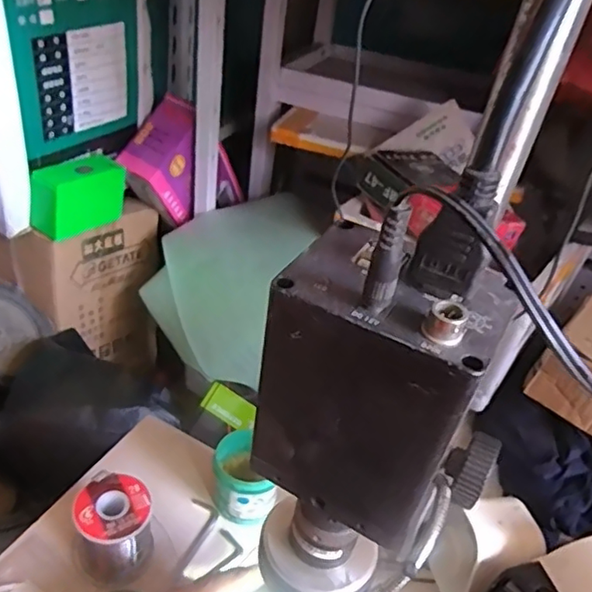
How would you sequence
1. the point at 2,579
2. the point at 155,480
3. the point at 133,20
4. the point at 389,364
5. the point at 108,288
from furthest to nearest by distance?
1. the point at 108,288
2. the point at 133,20
3. the point at 155,480
4. the point at 2,579
5. the point at 389,364

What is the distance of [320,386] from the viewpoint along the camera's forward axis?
18.4 centimetres

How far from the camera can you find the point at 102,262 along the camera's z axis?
1013mm

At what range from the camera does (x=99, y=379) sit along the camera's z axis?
2.807 ft

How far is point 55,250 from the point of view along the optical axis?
3.031 feet

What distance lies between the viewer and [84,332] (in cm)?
102.7

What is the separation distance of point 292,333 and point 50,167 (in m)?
0.842

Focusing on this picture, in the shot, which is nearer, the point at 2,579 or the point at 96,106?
the point at 2,579

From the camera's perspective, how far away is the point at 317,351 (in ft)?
0.582

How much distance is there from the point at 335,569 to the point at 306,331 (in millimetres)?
145

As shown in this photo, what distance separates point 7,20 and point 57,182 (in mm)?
232

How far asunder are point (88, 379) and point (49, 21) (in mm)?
506

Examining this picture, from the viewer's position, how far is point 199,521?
1.672 ft

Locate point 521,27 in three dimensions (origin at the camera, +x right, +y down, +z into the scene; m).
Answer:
(0.090, -0.108, 0.258)

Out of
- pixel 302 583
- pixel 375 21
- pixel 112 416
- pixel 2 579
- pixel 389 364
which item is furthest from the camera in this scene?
pixel 375 21

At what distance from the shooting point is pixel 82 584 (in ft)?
1.438

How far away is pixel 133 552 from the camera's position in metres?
0.441

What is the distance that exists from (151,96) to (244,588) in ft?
2.870

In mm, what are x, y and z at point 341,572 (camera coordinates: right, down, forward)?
(21, 129, 261)

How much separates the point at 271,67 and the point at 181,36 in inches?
6.96

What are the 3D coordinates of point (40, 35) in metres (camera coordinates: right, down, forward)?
(-0.349, -0.353, 0.787)

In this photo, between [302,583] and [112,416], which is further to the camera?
[112,416]

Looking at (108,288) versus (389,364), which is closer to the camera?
(389,364)
